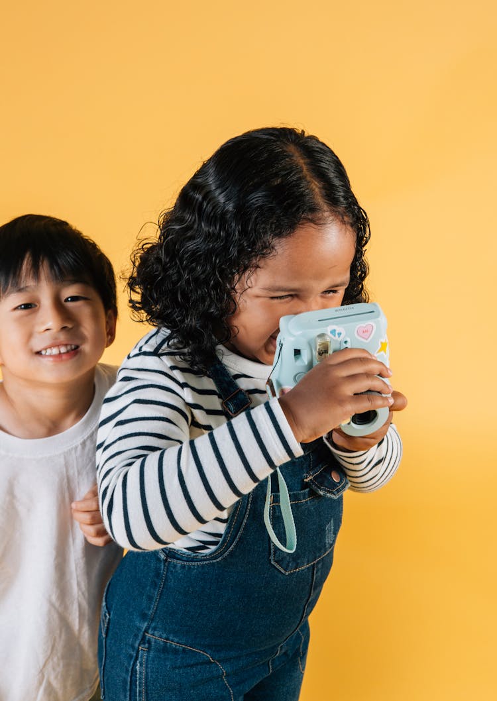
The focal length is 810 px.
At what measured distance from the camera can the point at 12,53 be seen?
1815 millimetres

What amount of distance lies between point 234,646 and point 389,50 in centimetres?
132

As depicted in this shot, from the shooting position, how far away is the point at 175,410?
2.58 feet

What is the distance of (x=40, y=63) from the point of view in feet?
5.95

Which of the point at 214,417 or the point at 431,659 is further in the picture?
the point at 431,659

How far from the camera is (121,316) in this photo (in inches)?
72.2

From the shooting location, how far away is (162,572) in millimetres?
860

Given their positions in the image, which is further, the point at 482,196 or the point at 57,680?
the point at 482,196

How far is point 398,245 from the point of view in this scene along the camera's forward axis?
180cm

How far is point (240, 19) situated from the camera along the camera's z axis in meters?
1.77

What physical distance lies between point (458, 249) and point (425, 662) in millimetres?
856

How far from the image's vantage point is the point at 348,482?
954 mm

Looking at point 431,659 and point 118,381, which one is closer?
point 118,381

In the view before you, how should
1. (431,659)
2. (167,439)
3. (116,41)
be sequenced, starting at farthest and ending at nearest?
(116,41) > (431,659) > (167,439)

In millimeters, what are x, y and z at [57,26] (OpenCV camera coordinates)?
(-426, -724, 1807)

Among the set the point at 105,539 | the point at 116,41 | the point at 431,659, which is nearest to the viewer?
the point at 105,539

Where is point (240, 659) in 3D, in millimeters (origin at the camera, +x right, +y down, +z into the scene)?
(-9, 338, 884)

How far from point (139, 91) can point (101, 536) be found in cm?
118

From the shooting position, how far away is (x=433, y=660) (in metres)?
1.52

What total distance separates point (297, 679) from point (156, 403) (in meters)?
0.45

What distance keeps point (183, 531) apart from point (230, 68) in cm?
134

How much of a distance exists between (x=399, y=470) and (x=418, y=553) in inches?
7.5

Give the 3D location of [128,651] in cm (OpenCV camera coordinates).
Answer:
(-13, 32, 87)
